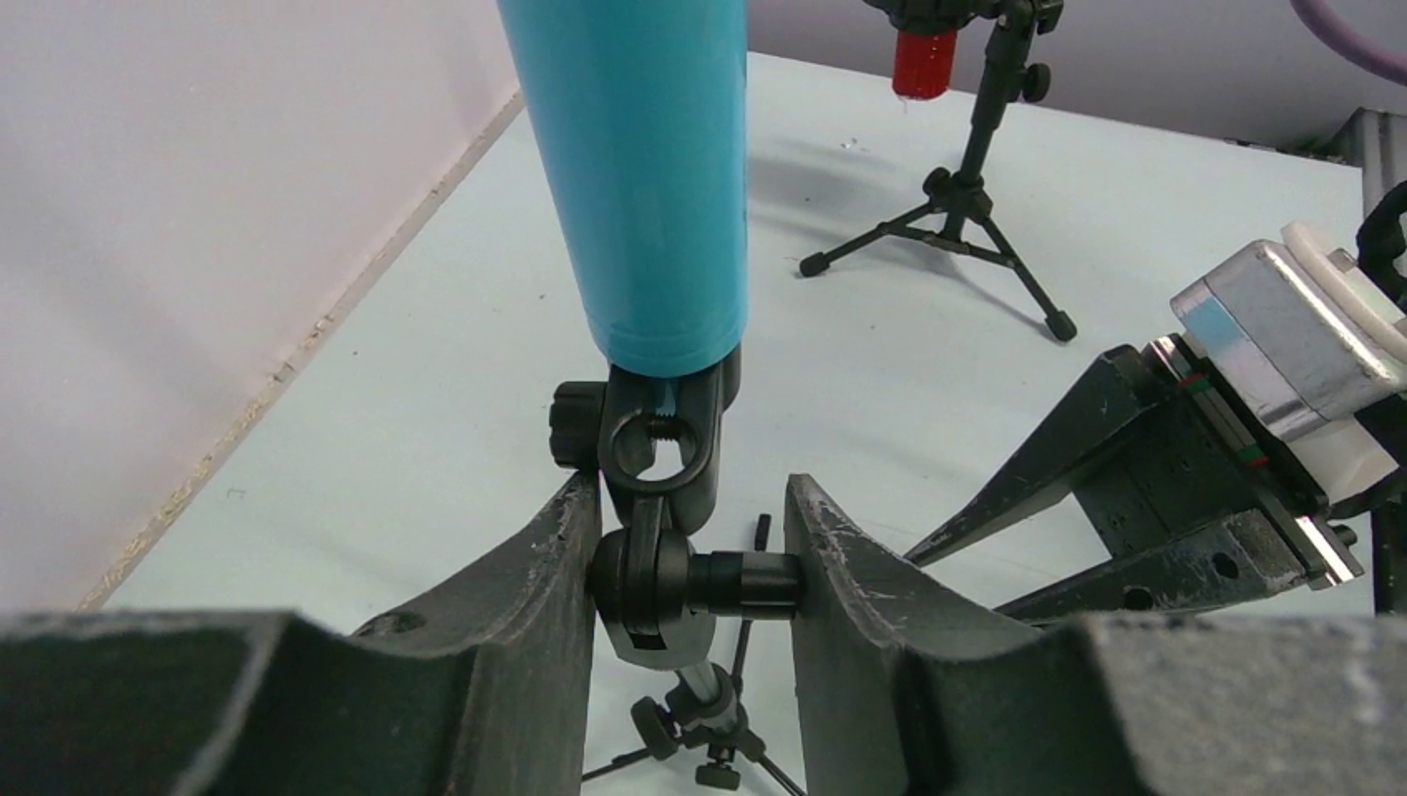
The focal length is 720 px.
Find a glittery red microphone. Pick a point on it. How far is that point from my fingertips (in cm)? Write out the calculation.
Where the fingertips would meet: at (700, 490), depth: about 14.9 cm
Glittery red microphone: at (925, 53), depth: about 46.5 cm
Forward = object depth - fingertip depth = 46.5 - 14.9 = 31.6 cm
Right of the fingertips: about 14.3 cm
Down from the fingertips: about -24.5 cm
Straight-line distance = sqrt(forward^2 + right^2 + down^2) = sqrt(31.6^2 + 14.3^2 + (-24.5)^2) = 42.5 cm
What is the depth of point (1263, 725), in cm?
3.1
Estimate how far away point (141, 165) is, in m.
0.421
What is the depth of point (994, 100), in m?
0.430
